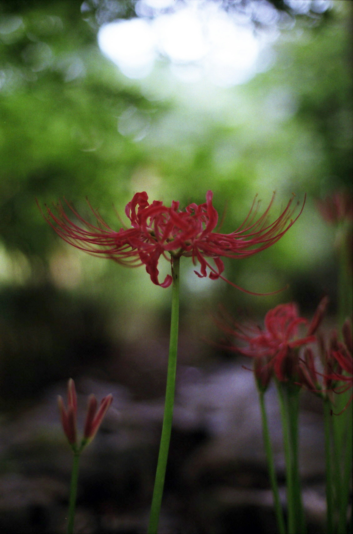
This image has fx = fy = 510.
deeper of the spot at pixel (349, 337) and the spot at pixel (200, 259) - The spot at pixel (349, 337)
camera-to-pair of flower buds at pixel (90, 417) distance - 15.1 inches
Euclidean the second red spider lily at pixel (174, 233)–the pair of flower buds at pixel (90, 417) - 6.1 inches
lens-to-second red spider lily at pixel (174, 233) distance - 13.7 inches
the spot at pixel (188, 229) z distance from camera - 12.9 inches
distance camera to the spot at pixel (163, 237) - 13.1 inches
